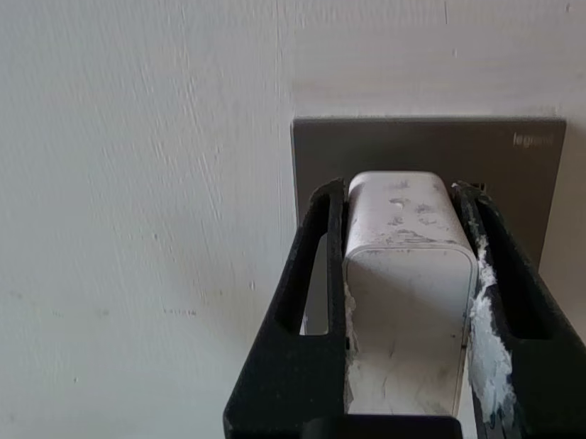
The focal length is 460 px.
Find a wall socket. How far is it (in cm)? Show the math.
Location: (515, 161)
Edge pixels: (292, 144), (553, 192)
Apparent span = √((553 − 292)² + (192 − 144)²) = 265 px
True span ≈ 8.7 cm
Depth = focal length × true span / apparent span = 460 × 8.7 / 265 = 15.1 cm
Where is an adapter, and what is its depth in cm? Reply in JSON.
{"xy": [410, 254], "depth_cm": 9.0}
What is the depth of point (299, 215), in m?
0.155
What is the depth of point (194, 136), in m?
0.150
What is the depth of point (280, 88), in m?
0.144
